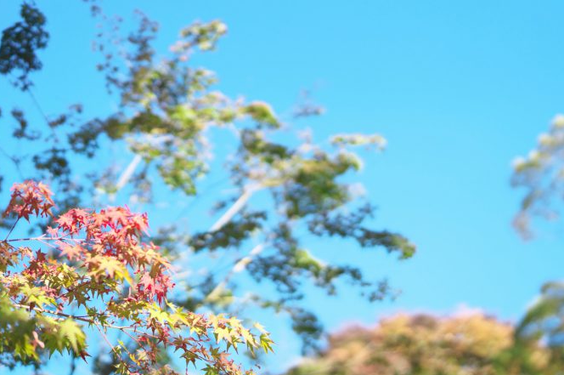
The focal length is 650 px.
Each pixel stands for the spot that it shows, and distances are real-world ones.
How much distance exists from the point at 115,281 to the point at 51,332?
0.46 m

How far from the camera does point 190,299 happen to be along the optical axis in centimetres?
802

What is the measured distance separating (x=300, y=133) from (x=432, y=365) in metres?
3.75

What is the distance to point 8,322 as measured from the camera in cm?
217

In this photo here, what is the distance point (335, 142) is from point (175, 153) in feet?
7.50

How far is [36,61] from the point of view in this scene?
686 cm

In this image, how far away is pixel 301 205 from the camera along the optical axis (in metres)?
8.74

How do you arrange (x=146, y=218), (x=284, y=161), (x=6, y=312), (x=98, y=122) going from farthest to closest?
1. (x=284, y=161)
2. (x=98, y=122)
3. (x=146, y=218)
4. (x=6, y=312)

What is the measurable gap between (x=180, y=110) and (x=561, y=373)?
603cm

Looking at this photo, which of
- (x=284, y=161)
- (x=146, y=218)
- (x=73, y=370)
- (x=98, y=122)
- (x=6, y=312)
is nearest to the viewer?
(x=6, y=312)

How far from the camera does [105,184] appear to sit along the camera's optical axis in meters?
8.54

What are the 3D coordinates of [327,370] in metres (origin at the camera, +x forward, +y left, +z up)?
(8.68, -0.61, -2.44)

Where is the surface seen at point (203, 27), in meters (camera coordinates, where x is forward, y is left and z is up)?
(9.29, 1.13, 2.29)

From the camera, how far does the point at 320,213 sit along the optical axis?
28.3 ft

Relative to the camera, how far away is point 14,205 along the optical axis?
9.24 feet

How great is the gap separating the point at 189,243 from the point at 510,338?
15.0ft

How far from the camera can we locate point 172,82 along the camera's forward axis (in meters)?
8.71

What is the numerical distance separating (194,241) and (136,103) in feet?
6.30

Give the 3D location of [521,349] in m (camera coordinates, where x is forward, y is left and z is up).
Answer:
(8.74, -3.21, -2.16)

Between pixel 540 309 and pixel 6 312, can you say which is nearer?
pixel 6 312

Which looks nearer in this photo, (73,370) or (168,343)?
(168,343)

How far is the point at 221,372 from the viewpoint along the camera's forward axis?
2940 mm

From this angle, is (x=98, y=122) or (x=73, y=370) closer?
(x=73, y=370)
